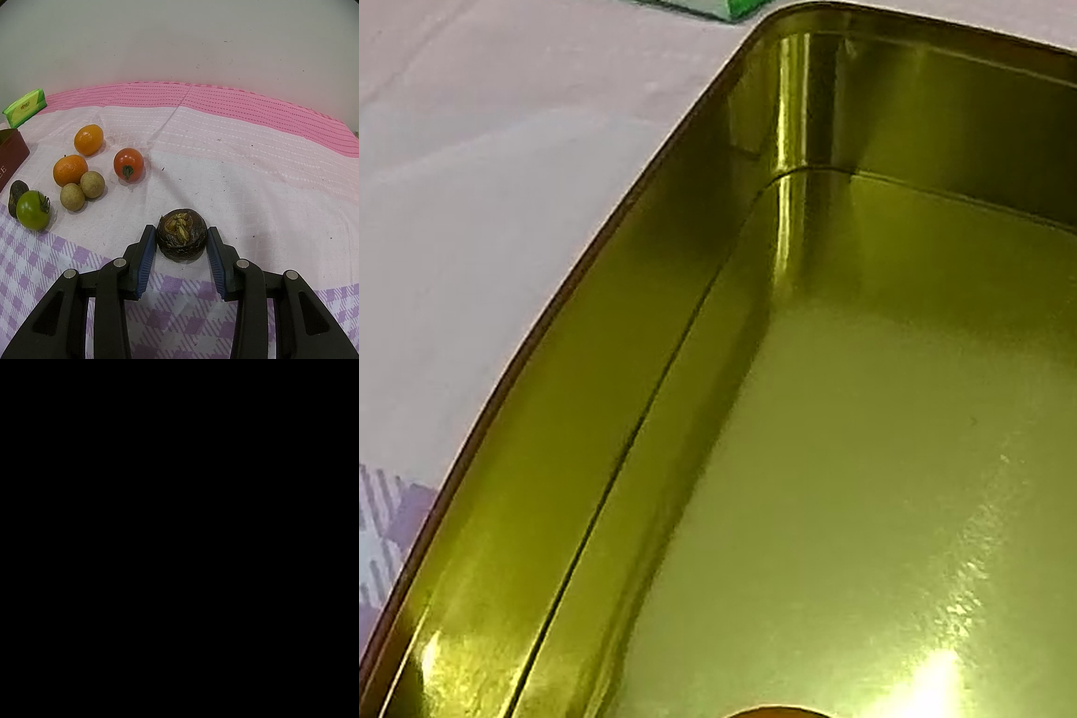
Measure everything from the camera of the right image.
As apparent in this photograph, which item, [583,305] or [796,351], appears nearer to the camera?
[583,305]

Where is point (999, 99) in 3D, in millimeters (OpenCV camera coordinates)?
(57, -58, 168)

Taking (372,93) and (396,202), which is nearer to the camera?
(396,202)

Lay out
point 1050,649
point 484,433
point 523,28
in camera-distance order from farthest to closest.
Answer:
point 523,28, point 1050,649, point 484,433

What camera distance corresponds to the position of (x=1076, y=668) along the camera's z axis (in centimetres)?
12.7

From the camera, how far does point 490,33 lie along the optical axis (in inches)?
10.63

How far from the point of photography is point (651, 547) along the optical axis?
0.147 metres

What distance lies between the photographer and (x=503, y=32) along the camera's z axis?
0.269 m

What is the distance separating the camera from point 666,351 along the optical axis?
16.2 cm

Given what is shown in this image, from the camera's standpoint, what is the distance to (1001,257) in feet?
0.600

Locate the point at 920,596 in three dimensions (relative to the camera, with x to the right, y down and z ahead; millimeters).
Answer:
(35, 40, 138)

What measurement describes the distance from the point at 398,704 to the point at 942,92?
0.509ft

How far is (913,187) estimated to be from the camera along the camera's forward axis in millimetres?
196

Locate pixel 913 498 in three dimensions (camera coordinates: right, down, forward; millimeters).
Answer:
(36, 25, 149)

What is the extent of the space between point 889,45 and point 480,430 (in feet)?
0.386

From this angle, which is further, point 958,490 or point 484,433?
point 958,490

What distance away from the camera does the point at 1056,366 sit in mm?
165

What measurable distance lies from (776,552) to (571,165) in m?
0.122

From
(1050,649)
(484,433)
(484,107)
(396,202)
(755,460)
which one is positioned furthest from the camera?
(484,107)

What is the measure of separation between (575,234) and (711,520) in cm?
8.4

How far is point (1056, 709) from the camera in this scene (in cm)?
12.4

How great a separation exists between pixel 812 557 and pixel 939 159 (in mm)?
99
